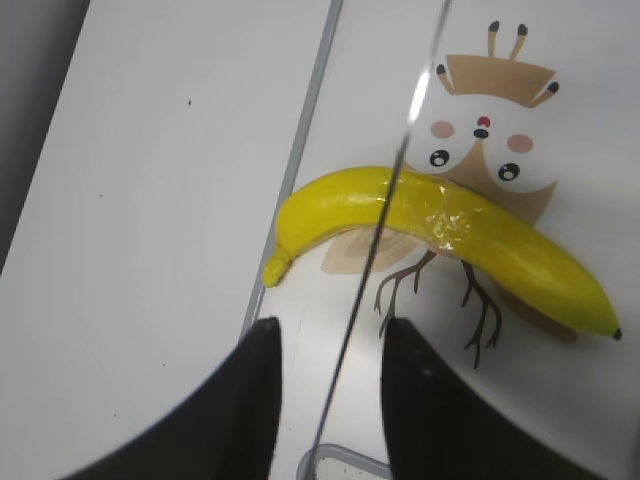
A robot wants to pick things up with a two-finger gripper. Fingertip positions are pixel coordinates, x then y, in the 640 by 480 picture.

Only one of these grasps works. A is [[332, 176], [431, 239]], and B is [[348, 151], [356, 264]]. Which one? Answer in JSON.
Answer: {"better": "B", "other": "finger_hits_object"}

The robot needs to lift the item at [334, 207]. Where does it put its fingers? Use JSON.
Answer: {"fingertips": [[382, 156], [398, 262]]}

